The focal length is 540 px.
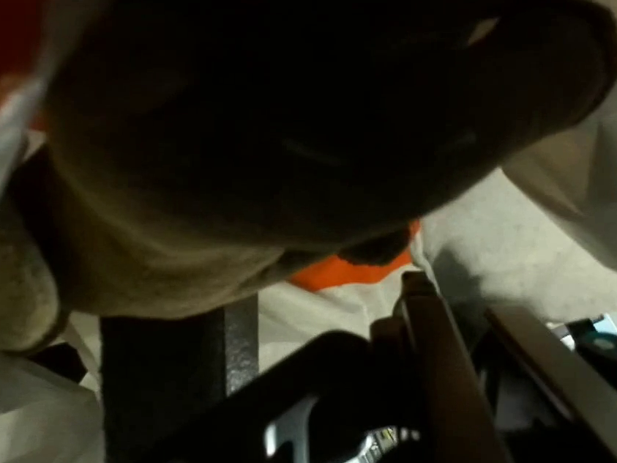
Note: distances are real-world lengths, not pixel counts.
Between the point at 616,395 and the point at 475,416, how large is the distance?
0.03 metres

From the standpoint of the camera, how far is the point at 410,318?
5.10 inches

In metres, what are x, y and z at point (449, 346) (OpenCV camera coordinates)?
(0.029, 0.023, 0.107)

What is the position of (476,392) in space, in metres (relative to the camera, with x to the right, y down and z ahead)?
(0.030, 0.029, 0.094)

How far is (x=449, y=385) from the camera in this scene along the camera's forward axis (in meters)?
0.10

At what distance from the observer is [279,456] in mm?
94

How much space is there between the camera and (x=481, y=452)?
0.08 m

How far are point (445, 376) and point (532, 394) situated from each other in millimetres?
19

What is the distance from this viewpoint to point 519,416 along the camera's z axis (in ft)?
0.36

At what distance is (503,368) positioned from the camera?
0.394 ft

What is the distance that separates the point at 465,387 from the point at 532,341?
0.104 feet

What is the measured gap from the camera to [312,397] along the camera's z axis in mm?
101

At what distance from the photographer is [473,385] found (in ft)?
0.32

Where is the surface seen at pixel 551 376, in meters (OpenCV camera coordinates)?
(0.046, 0.027, 0.098)

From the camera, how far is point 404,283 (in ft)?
0.53
